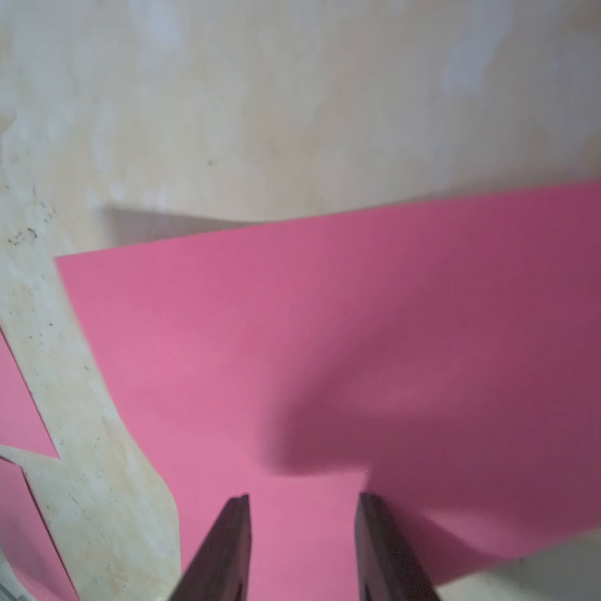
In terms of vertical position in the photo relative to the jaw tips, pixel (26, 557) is further down.
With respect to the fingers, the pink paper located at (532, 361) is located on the right.
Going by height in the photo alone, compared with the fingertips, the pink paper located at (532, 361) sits higher.
